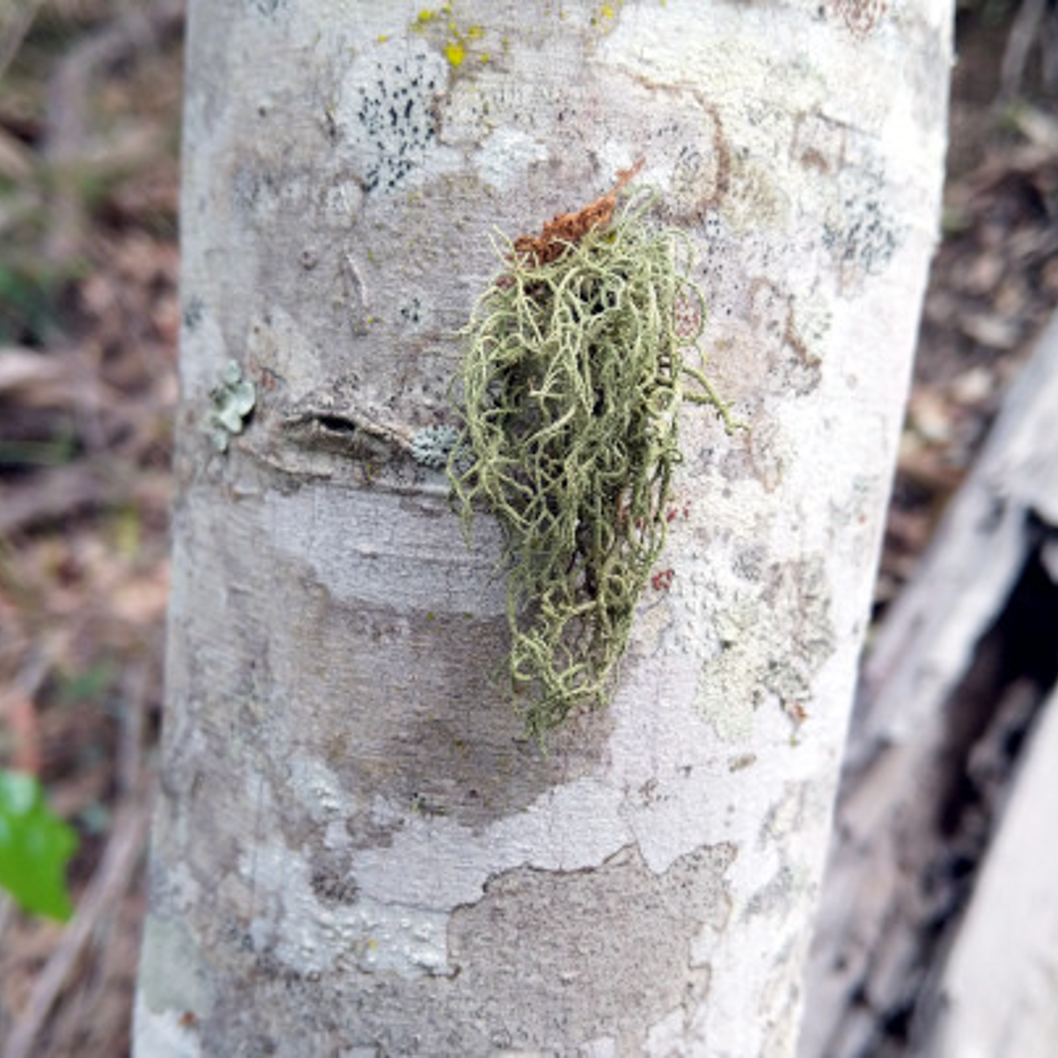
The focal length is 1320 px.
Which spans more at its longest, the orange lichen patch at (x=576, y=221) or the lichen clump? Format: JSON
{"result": "lichen clump"}

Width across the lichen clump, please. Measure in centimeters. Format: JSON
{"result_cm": 4.3}

